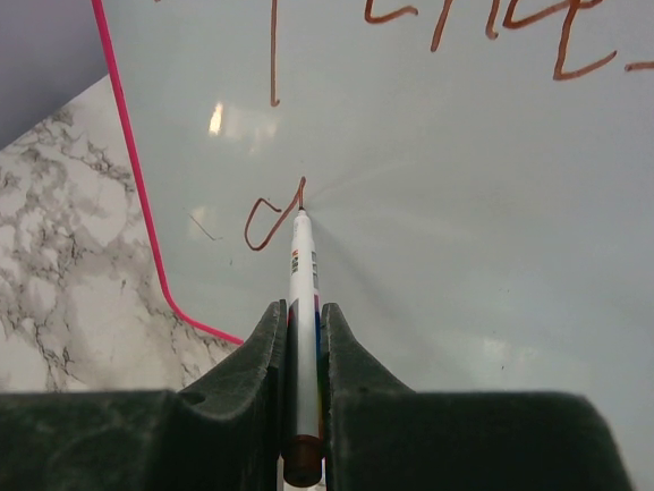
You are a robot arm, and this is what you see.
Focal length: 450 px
camera-nearest of the point at (379, 181) and the point at (194, 327): point at (379, 181)
3D distance between the point at (495, 280) and the point at (268, 398) (cm): 13.7
the point at (495, 280) observed depth (cm): 18.7
further back: the point at (268, 398) or the point at (170, 470): point at (268, 398)
range to the point at (499, 218) (cm): 17.3
